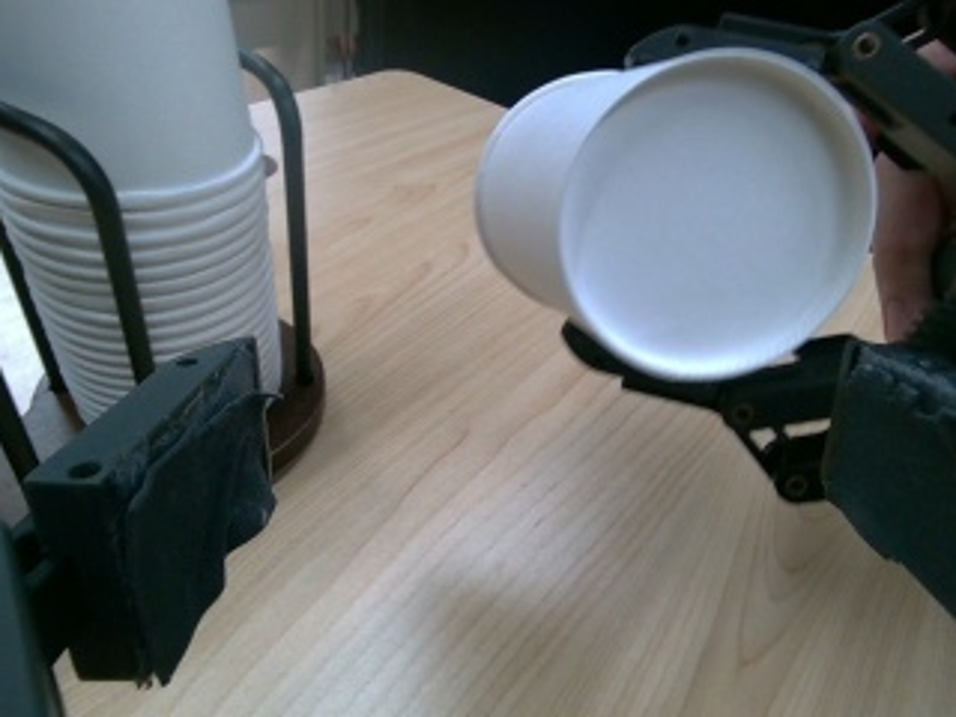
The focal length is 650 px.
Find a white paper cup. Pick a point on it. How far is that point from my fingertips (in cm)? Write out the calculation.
Where the fingertips would meet: pixel (536, 401), depth ≈ 11.4 cm
White paper cup: pixel (676, 186), depth ≈ 10.9 cm
Forward = object depth - fingertip depth = 10.9 - 11.4 = -0.5 cm
Right of the fingertips ≈ 2.3 cm
Down from the fingertips ≈ -3.6 cm
Total distance = sqrt(forward^2 + right^2 + down^2) = sqrt((-0.5)^2 + 2.3^2 + (-3.6)^2) = 4.3 cm
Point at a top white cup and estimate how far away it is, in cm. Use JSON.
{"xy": [118, 67], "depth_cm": 15.4}
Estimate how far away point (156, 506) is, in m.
0.067
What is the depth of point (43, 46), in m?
0.148
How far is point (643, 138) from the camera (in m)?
0.106
